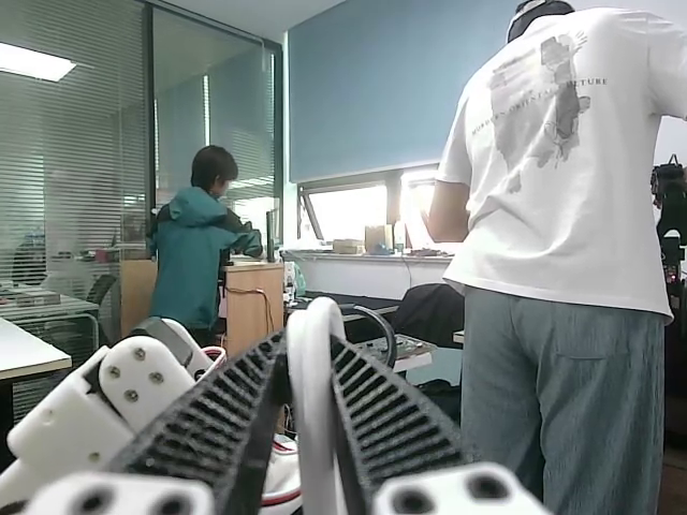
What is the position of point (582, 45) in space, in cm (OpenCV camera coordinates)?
(38.2, -32.2, 76.0)

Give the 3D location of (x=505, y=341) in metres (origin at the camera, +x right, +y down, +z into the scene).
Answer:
(0.293, 0.156, 0.849)

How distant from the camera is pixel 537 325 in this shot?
0.785 meters

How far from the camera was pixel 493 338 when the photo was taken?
0.868 metres

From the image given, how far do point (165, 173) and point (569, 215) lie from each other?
2445 mm

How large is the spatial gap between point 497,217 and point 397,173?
1.775 meters

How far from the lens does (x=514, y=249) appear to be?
82.8cm

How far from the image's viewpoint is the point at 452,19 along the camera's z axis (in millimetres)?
2425

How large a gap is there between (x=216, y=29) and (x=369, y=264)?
5.908 feet

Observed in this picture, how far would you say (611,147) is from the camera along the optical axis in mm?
741

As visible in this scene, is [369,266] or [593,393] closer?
[593,393]

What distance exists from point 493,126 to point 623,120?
202 mm

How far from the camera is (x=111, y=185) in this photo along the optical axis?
2.549 m

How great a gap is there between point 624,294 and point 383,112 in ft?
7.146

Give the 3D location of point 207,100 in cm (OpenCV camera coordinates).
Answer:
(-79.5, -93.6, 300.4)

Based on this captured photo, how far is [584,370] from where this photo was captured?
2.409ft

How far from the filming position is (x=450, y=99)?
7.916ft

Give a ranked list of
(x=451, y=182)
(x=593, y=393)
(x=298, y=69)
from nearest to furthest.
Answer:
(x=593, y=393), (x=451, y=182), (x=298, y=69)

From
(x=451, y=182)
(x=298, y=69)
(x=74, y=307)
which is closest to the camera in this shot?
(x=451, y=182)

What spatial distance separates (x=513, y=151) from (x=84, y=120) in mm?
2354

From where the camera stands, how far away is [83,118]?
8.189ft

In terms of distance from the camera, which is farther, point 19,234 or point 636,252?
point 19,234

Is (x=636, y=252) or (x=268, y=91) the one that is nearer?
(x=636, y=252)
